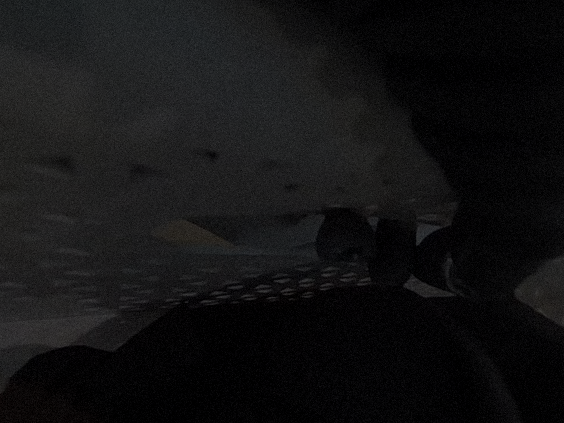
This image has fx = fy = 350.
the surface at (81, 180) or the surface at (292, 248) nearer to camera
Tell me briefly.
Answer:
It's the surface at (81, 180).
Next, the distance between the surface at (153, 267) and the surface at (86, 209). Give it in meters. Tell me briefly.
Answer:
Looks like 0.040 m.
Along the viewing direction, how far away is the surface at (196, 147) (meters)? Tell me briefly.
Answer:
That's 0.066 m.
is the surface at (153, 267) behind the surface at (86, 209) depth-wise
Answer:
yep
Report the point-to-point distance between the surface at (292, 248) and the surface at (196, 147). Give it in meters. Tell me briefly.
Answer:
Just about 0.055 m.
